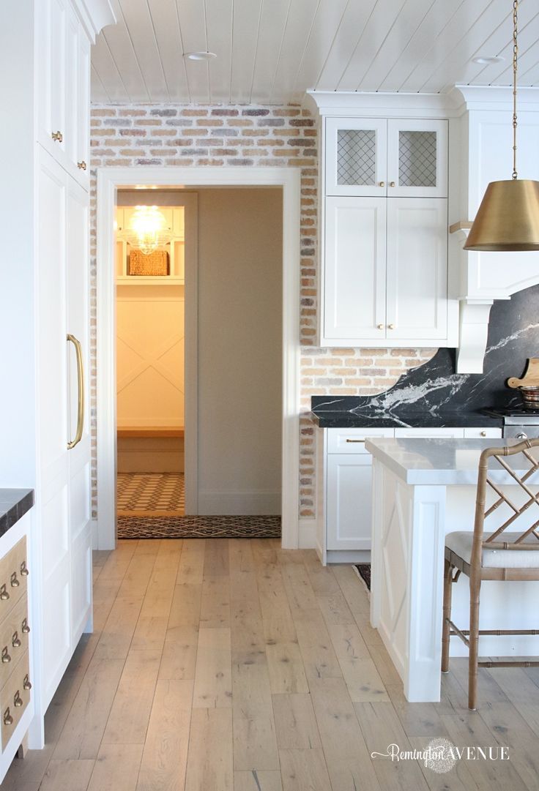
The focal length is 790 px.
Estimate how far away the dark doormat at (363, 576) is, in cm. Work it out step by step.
Edge pixels: (354, 565), (370, 591)
Real span: about 17.6 cm
Apparent span = sqrt((370 - 354)^2 + (591 - 565)^2) = 31 px
Distance = focal length * real span / apparent span = 790 * 17.6 / 31 = 448.5 cm
